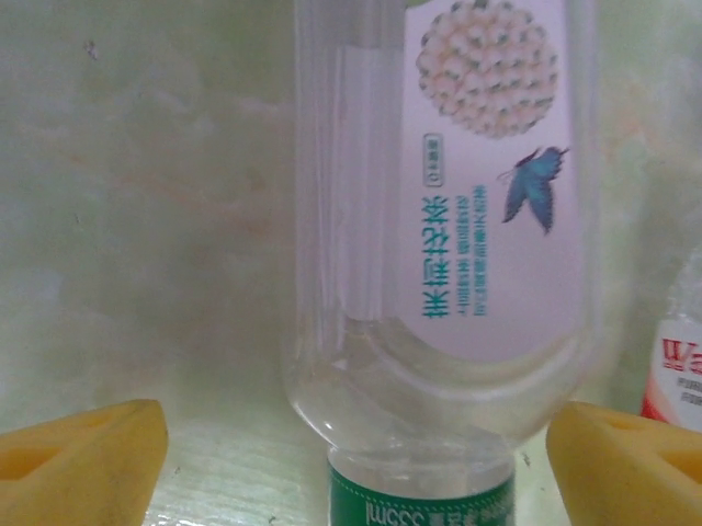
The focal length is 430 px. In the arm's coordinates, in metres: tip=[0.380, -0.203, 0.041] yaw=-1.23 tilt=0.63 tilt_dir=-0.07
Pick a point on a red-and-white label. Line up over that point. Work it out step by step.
Red-and-white label: at (674, 389)
Going straight down, the gripper lands at: (356, 397)
Offset right in the image ≈ 0.091 m
Offset up in the image ≈ -0.003 m
Image right, in the arm's axes = (cos(yaw), sin(yaw)) = (cos(-1.23), sin(-1.23)) = (0.334, -0.942)
Image up, in the arm's axes = (-sin(yaw), cos(yaw)) = (0.942, 0.334)
Move = offset right · image right + offset up · image up = 0.091 · (0.334, -0.942) + (-0.003) · (0.942, 0.334) = (0.028, -0.087) m
Target = tip + move = (0.380, -0.203) + (0.028, -0.087) = (0.408, -0.290) m
Distance to move = √(0.028² + (-0.087)²) = 0.091 m
Lined up before the move (within 0.02 m)? 0.091 ≥ 0.02, so no
